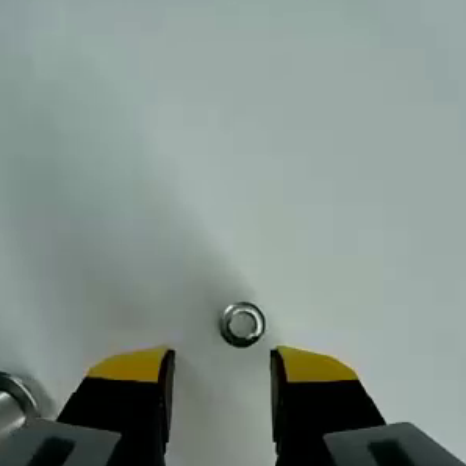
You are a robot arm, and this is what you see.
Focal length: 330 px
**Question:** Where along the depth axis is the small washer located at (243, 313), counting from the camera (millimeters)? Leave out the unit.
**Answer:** 138

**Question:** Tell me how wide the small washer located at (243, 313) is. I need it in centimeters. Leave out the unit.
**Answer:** 2.0

